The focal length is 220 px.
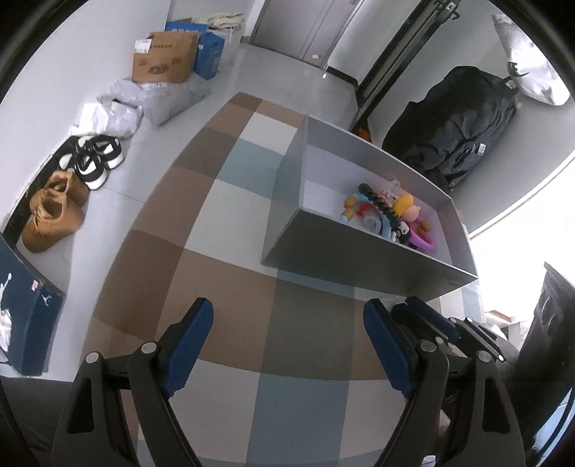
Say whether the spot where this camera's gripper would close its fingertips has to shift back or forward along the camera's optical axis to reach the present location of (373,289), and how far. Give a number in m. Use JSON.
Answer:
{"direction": "forward", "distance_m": 0.035}

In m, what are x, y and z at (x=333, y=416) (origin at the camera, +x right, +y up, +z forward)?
(0.030, -0.113, 0.111)

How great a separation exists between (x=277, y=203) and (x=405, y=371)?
12.0cm

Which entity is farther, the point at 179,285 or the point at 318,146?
the point at 318,146

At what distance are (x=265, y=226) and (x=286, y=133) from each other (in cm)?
12.9

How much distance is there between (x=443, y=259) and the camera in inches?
7.31

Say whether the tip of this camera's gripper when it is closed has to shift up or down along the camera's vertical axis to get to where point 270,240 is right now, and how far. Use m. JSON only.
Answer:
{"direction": "up", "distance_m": 0.038}

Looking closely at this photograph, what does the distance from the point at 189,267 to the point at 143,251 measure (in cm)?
3.2

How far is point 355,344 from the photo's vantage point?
0.465 feet

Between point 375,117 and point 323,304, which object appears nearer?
point 323,304

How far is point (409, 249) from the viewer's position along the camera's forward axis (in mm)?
111

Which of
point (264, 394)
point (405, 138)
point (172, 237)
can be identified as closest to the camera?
point (264, 394)

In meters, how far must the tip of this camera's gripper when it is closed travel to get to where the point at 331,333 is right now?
0.041

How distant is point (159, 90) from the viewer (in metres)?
0.613

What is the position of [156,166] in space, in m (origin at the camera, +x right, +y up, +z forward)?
(-0.437, 0.261, 0.615)

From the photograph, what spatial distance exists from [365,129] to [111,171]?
1.280m

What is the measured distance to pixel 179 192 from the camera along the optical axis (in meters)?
0.144

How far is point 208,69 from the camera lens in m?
0.864

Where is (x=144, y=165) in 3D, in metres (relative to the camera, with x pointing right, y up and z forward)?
(-0.478, 0.268, 0.599)

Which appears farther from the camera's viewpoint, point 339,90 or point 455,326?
point 339,90

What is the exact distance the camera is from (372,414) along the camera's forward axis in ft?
0.387

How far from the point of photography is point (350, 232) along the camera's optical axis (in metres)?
0.103

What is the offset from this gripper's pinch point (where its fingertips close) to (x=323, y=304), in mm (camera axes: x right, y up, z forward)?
(25, -6, 17)

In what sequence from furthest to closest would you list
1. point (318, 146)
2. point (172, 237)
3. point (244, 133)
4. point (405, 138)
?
point (405, 138), point (244, 133), point (318, 146), point (172, 237)

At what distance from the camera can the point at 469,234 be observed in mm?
388

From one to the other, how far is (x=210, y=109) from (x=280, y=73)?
0.892 meters

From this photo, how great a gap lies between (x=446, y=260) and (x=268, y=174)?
0.193 metres
